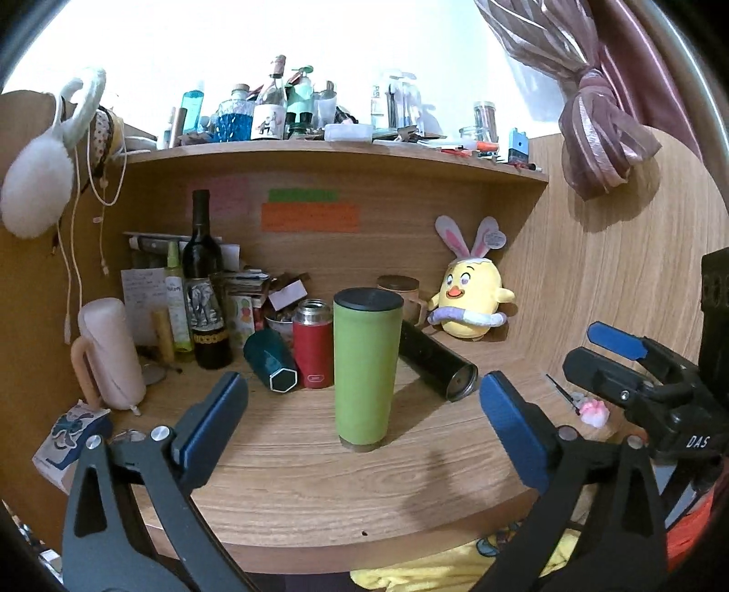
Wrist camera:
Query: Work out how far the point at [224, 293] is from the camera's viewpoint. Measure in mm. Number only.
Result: 427
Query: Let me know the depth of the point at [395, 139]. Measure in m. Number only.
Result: 0.377
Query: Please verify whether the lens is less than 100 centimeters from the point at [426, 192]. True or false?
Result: true
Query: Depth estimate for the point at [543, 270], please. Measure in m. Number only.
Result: 0.462
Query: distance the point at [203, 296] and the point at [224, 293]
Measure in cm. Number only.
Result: 4.7
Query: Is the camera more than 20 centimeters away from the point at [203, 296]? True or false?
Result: true
